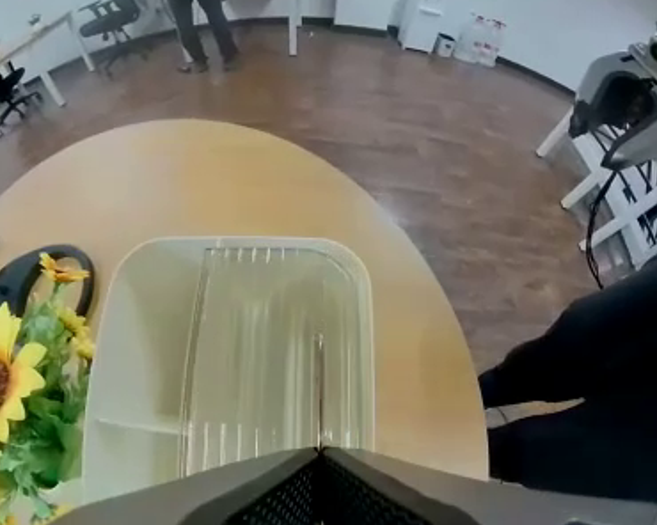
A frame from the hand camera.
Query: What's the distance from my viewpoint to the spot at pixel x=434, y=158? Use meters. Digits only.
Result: 1.53
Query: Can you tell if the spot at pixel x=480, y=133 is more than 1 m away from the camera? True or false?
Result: True
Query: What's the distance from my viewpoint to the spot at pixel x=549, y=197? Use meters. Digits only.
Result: 1.55
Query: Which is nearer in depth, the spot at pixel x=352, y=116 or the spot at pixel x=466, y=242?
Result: spot at pixel x=466, y=242
